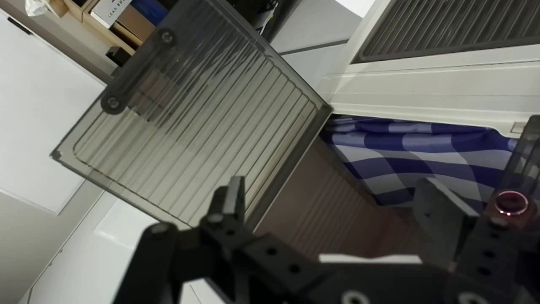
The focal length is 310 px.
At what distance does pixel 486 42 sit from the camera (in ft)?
0.790

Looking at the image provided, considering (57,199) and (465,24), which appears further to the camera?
(57,199)

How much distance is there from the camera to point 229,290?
0.356 feet

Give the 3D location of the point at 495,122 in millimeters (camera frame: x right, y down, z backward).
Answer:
(147, -19, -202)

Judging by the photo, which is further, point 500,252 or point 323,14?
point 323,14

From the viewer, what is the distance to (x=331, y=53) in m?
1.104

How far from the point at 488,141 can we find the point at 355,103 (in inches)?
4.81

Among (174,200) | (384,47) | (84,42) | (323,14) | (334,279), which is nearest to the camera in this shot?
(334,279)

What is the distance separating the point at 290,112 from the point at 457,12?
7.21 inches

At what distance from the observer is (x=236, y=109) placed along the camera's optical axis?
1.063 feet

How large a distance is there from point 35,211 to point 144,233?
2.615 m

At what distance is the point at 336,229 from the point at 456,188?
170mm

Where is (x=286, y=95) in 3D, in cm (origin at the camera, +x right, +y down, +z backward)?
(1.9, -6.4, -34.7)

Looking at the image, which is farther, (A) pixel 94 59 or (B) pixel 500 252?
(A) pixel 94 59

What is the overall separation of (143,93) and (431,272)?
0.864 ft

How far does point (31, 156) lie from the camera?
2.093m

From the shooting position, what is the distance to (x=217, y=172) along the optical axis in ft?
1.050

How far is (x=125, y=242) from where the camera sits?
1606 millimetres

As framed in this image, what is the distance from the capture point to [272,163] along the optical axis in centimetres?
34.4

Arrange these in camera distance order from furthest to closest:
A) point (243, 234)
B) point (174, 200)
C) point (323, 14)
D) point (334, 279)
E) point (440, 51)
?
point (323, 14)
point (174, 200)
point (440, 51)
point (243, 234)
point (334, 279)

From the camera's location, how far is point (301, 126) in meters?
0.355

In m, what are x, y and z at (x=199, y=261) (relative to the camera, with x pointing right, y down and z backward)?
(-0.025, 0.040, -0.112)

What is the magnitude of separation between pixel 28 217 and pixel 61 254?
0.343 metres
